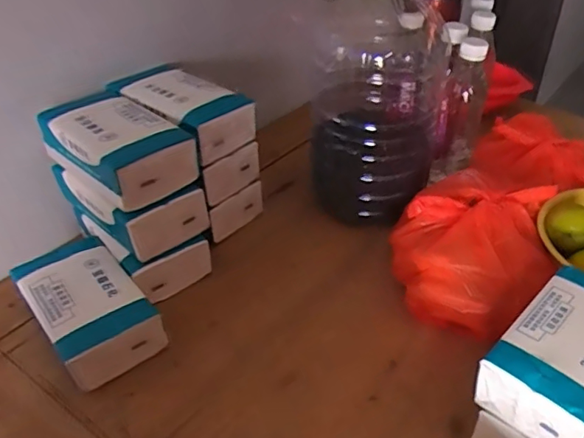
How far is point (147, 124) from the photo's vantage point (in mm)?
568

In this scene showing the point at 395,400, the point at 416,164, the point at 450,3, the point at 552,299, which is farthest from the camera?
the point at 450,3

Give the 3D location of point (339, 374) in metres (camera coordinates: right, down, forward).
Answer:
(0.050, 0.159, 0.534)

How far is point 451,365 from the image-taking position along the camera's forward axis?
0.523m

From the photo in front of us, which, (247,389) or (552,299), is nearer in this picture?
(552,299)

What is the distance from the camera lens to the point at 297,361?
551mm

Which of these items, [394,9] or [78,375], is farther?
[394,9]

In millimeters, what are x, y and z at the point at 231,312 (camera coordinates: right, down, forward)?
(-66, 106, 611)

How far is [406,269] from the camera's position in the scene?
0.570m

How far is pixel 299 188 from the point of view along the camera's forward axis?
0.764 m

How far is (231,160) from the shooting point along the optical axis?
25.56 inches

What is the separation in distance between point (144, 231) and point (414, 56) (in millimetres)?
446

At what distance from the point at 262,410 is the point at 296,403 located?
32 mm

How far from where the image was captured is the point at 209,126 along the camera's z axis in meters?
0.592

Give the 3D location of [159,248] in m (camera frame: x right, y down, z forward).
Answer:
(-0.138, 0.031, 0.586)

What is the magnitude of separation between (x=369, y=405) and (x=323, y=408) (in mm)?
44

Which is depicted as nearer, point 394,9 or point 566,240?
point 566,240

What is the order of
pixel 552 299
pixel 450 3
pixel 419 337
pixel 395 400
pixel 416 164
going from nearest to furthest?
1. pixel 552 299
2. pixel 395 400
3. pixel 419 337
4. pixel 416 164
5. pixel 450 3

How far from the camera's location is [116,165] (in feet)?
1.710

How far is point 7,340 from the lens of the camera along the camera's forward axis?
0.588m

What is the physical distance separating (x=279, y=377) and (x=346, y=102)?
39.0 centimetres

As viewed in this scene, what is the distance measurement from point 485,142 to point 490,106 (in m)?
0.203

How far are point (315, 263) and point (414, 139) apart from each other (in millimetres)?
197
